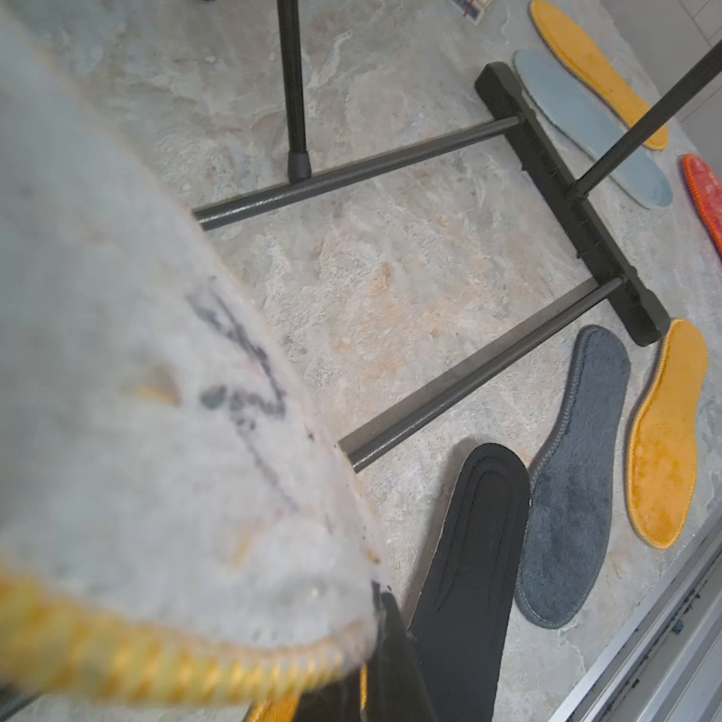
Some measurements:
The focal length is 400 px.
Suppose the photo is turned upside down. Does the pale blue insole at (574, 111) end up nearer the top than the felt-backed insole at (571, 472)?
no
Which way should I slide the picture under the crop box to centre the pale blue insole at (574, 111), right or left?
left
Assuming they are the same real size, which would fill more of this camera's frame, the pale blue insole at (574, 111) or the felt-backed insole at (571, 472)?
the felt-backed insole
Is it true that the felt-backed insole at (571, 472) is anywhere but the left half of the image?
yes
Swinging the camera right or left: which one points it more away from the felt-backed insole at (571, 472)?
left
